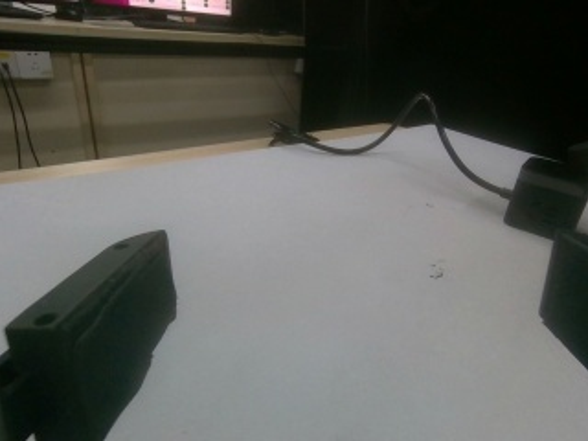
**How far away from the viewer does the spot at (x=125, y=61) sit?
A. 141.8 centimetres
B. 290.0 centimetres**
A

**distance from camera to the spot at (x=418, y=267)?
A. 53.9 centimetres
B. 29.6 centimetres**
B

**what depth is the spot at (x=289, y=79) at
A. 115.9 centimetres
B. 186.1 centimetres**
B

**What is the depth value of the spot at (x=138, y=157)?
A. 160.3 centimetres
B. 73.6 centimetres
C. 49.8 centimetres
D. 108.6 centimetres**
C

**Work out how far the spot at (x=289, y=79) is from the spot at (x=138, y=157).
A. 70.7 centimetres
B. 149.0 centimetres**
B

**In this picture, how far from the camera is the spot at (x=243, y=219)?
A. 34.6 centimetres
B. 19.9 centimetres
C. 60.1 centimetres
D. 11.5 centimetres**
A

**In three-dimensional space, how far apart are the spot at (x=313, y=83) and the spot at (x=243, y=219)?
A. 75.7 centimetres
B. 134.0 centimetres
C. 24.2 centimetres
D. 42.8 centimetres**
B

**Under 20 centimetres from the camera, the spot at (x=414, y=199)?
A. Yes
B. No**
B

